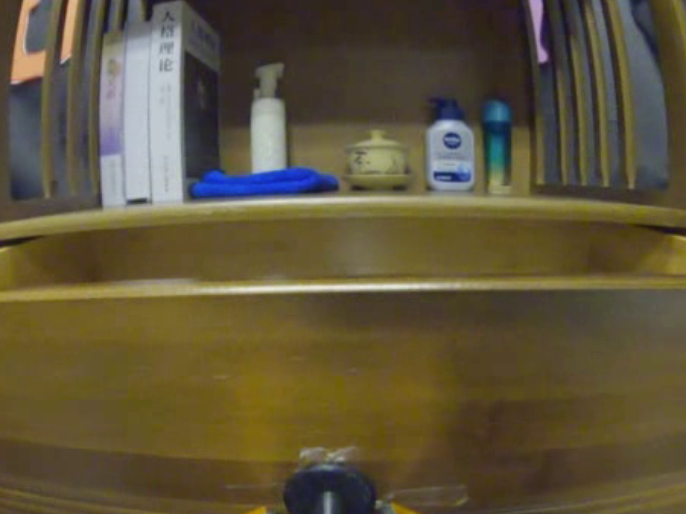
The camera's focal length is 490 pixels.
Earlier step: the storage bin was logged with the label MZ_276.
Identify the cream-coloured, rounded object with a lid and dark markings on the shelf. It is a small lidded pot or cup.
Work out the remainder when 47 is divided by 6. 5
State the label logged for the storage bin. MZ_276
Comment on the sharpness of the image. Somewhat soft and slightly blurry.
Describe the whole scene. A wooden piece of furniture has an open drawer below a shelf. The shelf holds books, a blue cloth, a lidded pot and several bottles, with slatted wooden sections on both sides. A dark round object shows at the bottom edge, in front of the drawer.
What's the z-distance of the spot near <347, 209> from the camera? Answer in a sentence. The depth of the spot near <347, 209> is 31.1 cm.
